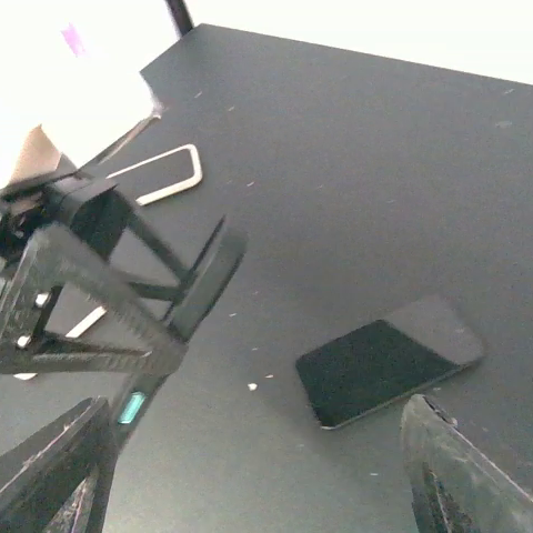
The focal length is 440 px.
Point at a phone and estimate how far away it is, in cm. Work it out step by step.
Pixel: (373, 366)
Edges: (308, 397), (464, 323)
Span in pixels = sqrt((464 - 308)^2 + (397 - 323)^2) = 173 px
Physical span ≈ 14.4 cm
Depth = focal length * physical span / span in pixels = 440 * 14.4 / 173 = 36.6 cm
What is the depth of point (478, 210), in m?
0.43
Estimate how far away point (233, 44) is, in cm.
76.4
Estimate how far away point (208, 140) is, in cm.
62.4
